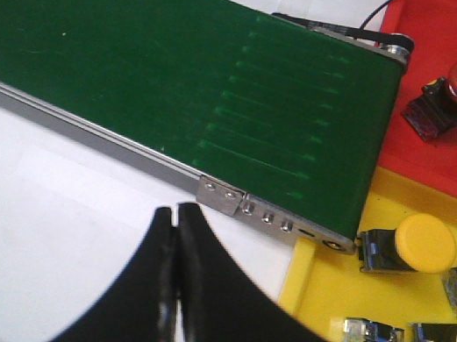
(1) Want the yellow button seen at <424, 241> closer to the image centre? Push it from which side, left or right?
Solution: Right.
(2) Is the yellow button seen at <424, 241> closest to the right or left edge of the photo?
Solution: Right.
